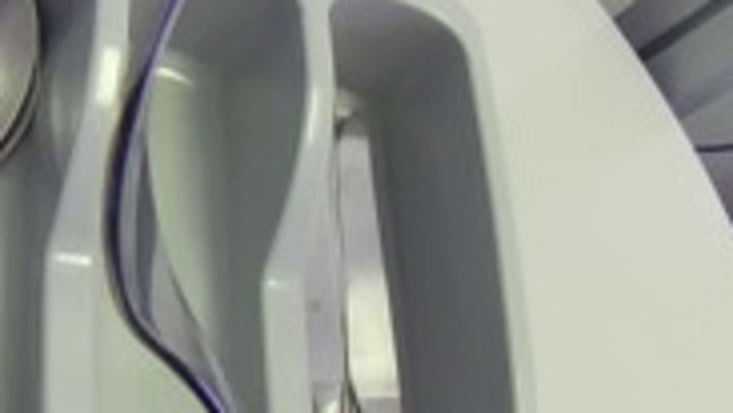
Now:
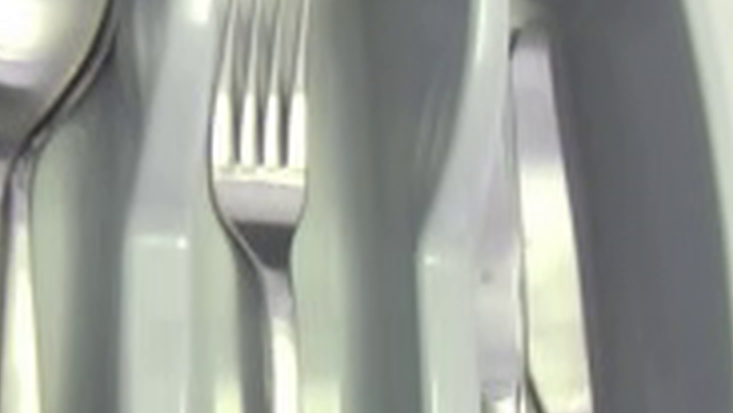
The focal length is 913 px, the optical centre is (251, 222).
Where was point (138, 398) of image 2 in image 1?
[55, 378]
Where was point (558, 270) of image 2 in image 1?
[374, 310]
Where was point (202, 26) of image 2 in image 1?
[108, 105]
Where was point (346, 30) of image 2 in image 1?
[208, 112]
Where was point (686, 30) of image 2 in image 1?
[476, 119]
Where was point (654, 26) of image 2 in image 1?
[451, 116]
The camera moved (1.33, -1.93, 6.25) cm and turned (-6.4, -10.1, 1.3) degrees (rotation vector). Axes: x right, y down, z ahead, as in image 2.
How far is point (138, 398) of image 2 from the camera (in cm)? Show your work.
Same point in image 1: (55, 378)
Lens distortion: small
With the camera's turn undone = (55, 378) rotated by (6.4, 10.1, -1.3) degrees = (223, 275)
Disparity in y = 275 - 398 = -123 px
Pixels from centre = 275 - 222 = 53 px
Depth = (focal length · move down - pixels from centre · move ahead) / disparity = (913 · (-1.93) - 53 · 6.25) / (-123) = (-1762.09 - 331.25) / (-123) = -2093.34 / (-123) = 17.0 cm
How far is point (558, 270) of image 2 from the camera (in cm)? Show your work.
Same point in image 1: (374, 310)
Lens distortion: too large to triangulate
Depth by eye ≈ 23.1 cm
